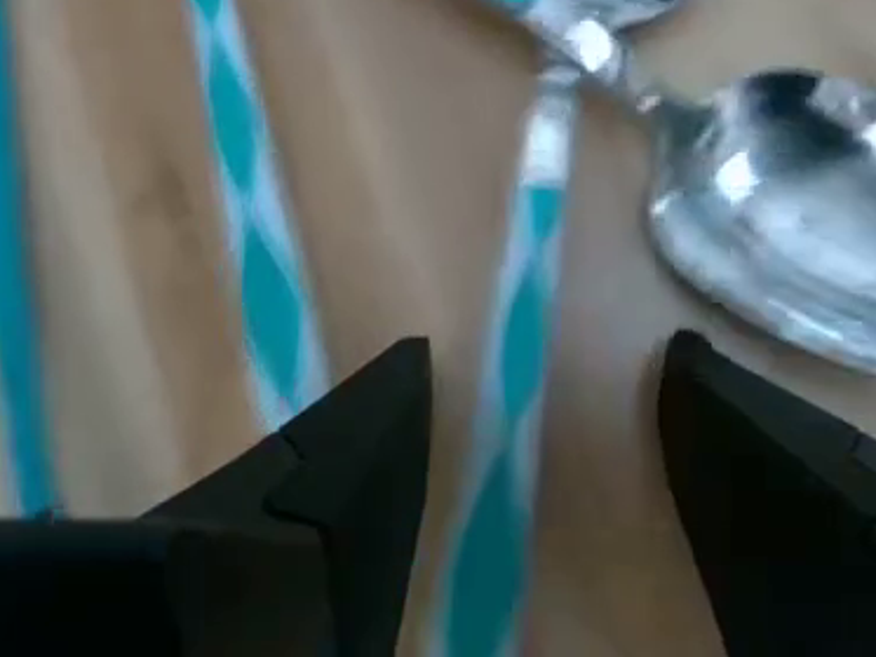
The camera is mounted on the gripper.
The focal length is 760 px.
Q: To wedge a folded napkin into the gap between the striped handle located at x=282, y=334 and the spoon located at x=834, y=224, which side of the striped handle located at x=282, y=334 should it go against, from the camera's view: left or right?
A: right
Q: If I drag the spoon located at x=834, y=224 straight toward the striped handle located at x=282, y=334, which way does it move in the image, left or right?
A: left
Q: A horizontal line sweeps down the photo from the top edge. Which of the striped handle located at x=282, y=334 or the spoon located at x=834, y=224 does it touch first?
A: the spoon
